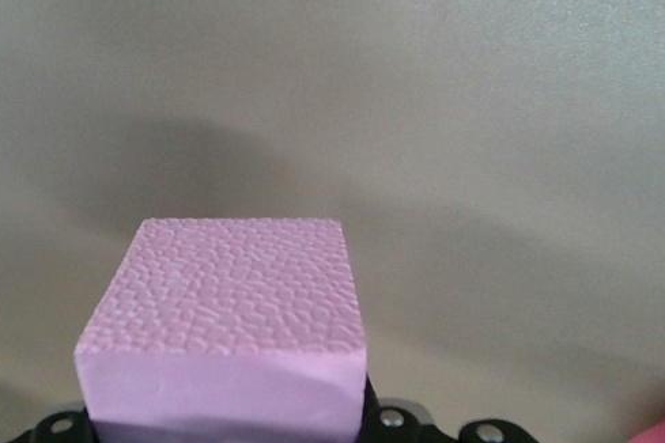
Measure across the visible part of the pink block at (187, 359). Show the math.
Physical span ≈ 5.7 cm
Opposite edges: (75, 359), (365, 359)
Span in pixels = 365 − 75 = 290 px
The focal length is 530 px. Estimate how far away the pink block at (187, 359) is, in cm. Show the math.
Depth = focal length × physical span / span in pixels = 530 × 5.7 / 290 = 10.4 cm
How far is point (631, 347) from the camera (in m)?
0.262
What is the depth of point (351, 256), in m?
0.270
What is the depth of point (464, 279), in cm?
26.4
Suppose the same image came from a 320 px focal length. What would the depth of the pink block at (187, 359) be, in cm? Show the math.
Depth = focal length × physical span / span in pixels = 320 × 5.7 / 290 = 6.3 cm
